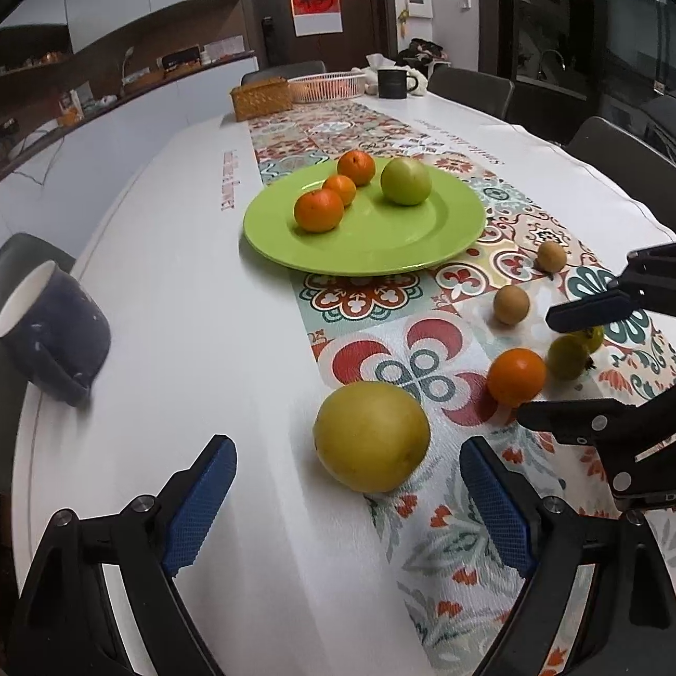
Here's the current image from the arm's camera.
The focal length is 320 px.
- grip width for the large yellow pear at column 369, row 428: 48mm
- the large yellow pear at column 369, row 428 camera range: 118mm
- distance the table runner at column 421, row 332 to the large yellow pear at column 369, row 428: 99mm
